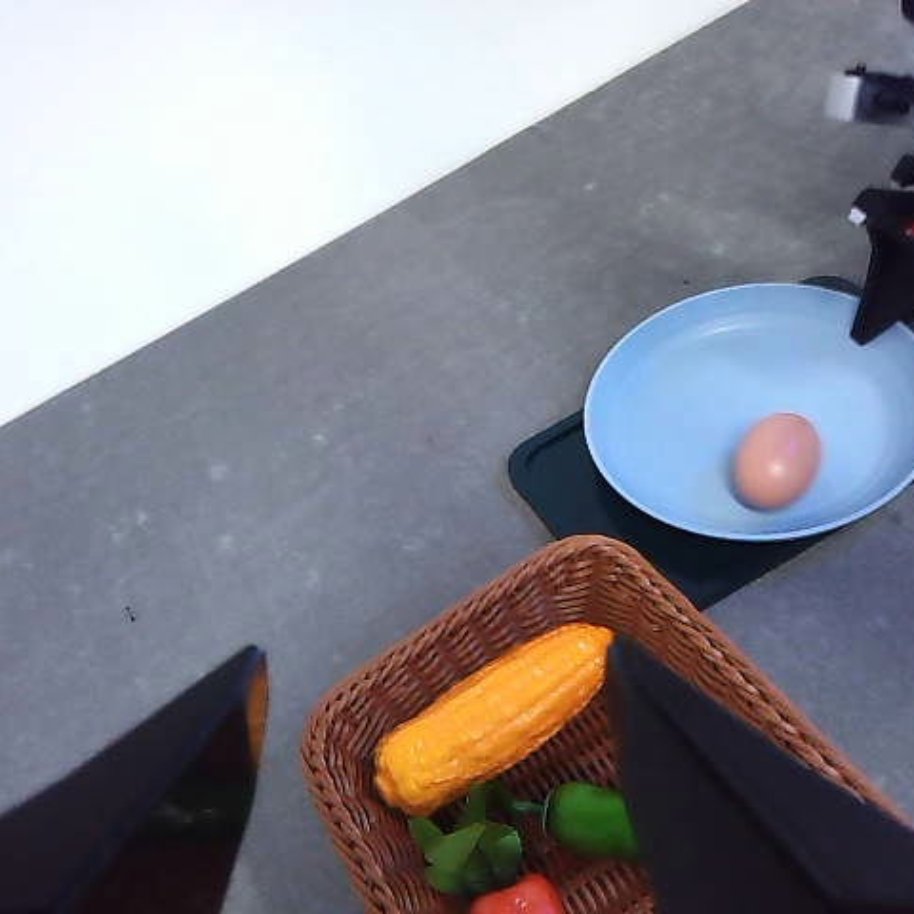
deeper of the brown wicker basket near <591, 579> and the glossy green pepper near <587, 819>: brown wicker basket
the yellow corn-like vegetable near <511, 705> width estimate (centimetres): 4
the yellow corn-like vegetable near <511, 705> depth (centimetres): 42
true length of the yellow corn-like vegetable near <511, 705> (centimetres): 14
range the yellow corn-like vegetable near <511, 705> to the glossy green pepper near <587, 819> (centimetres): 6
